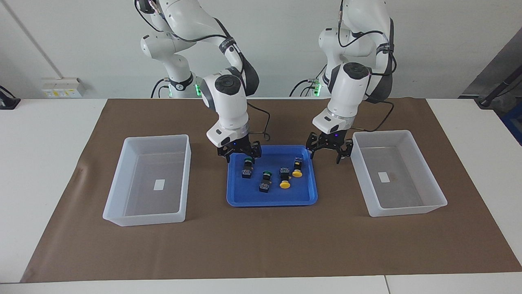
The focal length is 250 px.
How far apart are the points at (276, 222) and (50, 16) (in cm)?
176.1
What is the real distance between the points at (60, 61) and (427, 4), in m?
2.42
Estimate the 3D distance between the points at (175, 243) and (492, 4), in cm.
220.1
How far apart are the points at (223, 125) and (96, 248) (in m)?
0.59
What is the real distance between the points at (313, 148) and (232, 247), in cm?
42.5
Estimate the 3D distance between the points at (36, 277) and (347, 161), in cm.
113.2
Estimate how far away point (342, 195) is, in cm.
95.0
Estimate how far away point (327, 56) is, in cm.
120.2
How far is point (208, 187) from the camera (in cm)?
95.8
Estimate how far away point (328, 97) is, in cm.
137.9
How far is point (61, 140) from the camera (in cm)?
106.9
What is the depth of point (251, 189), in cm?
95.3
